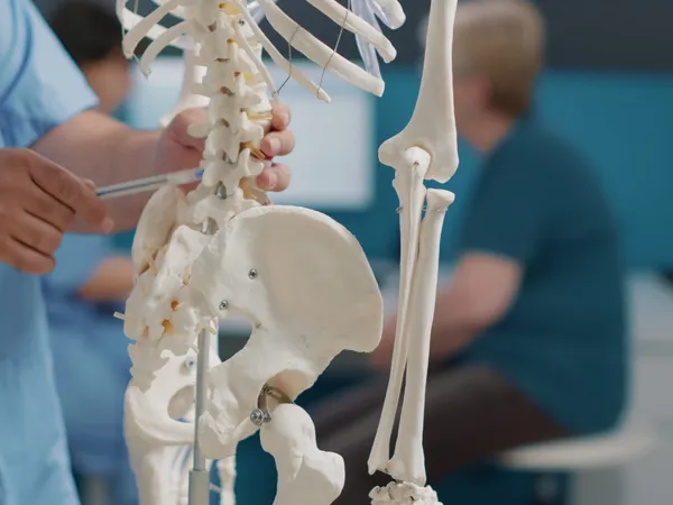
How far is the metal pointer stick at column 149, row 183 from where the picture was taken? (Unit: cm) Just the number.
137.7

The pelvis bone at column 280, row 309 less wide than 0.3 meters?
Yep

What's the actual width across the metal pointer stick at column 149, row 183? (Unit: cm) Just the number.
1.0

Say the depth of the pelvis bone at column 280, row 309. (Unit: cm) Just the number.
131.9

